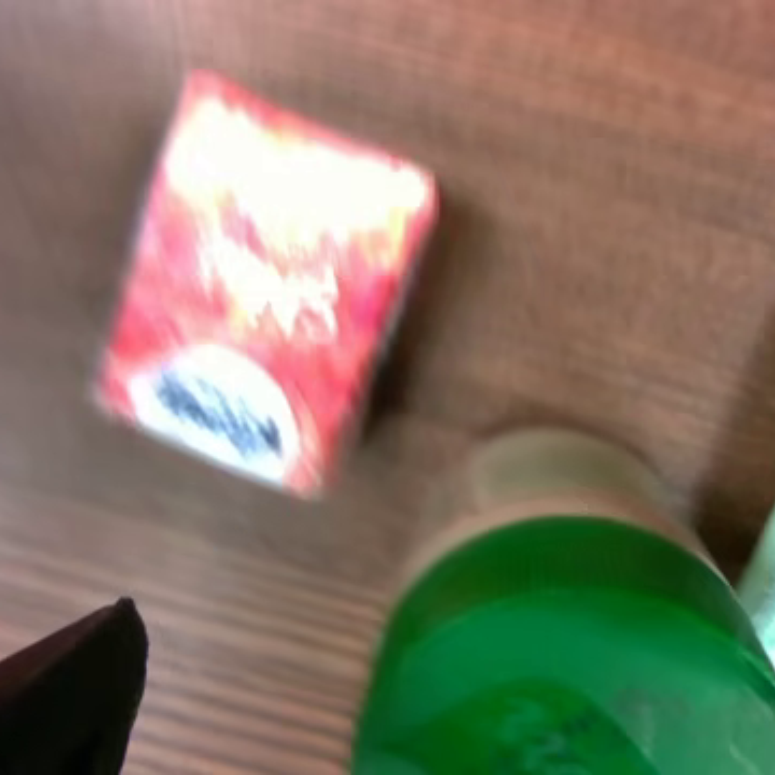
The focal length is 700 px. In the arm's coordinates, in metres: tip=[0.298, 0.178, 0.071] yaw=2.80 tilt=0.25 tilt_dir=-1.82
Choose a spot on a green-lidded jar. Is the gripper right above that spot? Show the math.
Green-lidded jar: at (571, 664)
Spot straight below the gripper: (481, 637)
Error right in the picture ≈ 0.012 m
Error up in the picture ≈ -0.003 m
Picture right, in the arm's axes = (cos(yaw), sin(yaw)) = (cos(2.80), sin(2.80)) = (-0.942, 0.335)
Picture up, in the arm's axes = (-sin(yaw), cos(yaw)) = (-0.335, -0.942)
Move = error right × picture right + error up × picture up = 0.012 × (-0.942, 0.335) + (-0.003) × (-0.335, -0.942) = (-0.010, 0.007) m
New position = tip + move = (0.298, 0.178) + (-0.010, 0.007) = (0.288, 0.185) m
Length of the move = √((-0.010)² + 0.007²) = 0.012 m
Lined up (within 0.02 m)? 0.012 < 0.02, so yes
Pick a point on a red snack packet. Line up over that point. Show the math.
Red snack packet: at (289, 214)
Spot straight below the gripper: (481, 637)
Error right in the picture ≈ -0.041 m
Error up in the picture ≈ 0.060 m
Picture right, in the arm's axes = (cos(yaw), sin(yaw)) = (cos(2.80), sin(2.80)) = (-0.942, 0.335)
Picture up, in the arm's axes = (-sin(yaw), cos(yaw)) = (-0.335, -0.942)
Move = error right × picture right + error up × picture up = -0.041 × (-0.942, 0.335) + 0.060 × (-0.335, -0.942) = (0.019, -0.070) m
New position = tip + move = (0.298, 0.178) + (0.019, -0.070) = (0.317, 0.108) m
Length of the move = √(0.019² + (-0.070)²) = 0.073 m
Already lined up (within 0.02 m)? 0.073 ≥ 0.02, so no
